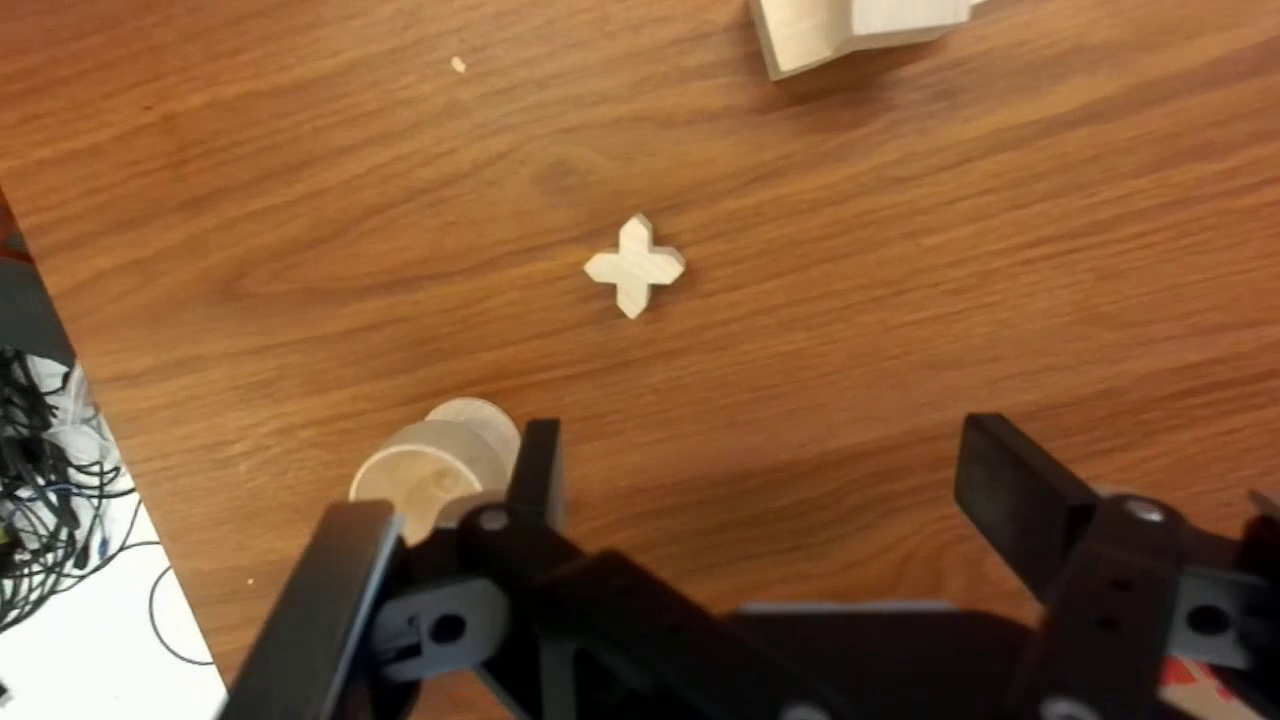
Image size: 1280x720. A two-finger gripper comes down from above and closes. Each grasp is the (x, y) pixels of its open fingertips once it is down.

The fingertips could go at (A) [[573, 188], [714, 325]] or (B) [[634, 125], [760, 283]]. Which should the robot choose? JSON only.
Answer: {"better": "A", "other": "misses"}

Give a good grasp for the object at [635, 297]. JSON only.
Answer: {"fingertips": [[588, 219], [683, 313]]}

